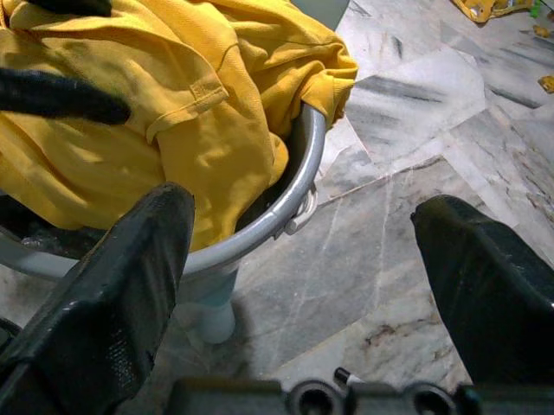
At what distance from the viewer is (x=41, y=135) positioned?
9.73 inches

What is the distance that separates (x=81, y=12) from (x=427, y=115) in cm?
112.5

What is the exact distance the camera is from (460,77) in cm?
125.2

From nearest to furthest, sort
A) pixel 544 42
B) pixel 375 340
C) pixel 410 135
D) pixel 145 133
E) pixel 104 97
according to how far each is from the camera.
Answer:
pixel 104 97 < pixel 145 133 < pixel 375 340 < pixel 410 135 < pixel 544 42

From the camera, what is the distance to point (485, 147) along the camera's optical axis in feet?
3.713

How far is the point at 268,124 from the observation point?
13.24 inches

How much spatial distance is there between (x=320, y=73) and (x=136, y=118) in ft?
0.575

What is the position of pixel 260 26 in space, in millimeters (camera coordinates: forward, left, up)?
(289, 13, 148)

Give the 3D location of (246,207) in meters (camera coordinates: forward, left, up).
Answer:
(0.288, 0.024, -0.003)

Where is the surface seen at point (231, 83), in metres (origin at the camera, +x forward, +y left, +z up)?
(0.250, 0.031, 0.087)

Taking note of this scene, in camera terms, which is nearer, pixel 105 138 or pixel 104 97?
pixel 104 97

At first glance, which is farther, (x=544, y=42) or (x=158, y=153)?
(x=544, y=42)

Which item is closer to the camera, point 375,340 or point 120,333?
point 120,333

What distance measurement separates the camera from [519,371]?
63 millimetres

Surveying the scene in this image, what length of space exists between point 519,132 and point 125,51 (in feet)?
4.429

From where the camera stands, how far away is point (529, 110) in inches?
49.04

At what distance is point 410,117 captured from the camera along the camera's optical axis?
1.128 metres

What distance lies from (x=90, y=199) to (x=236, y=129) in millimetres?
127

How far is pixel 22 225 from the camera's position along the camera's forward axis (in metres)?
0.302

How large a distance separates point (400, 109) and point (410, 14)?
50.1 cm

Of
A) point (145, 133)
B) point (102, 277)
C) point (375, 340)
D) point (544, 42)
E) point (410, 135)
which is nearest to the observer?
point (102, 277)

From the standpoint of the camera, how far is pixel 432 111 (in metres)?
1.158

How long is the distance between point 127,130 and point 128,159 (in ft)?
0.077
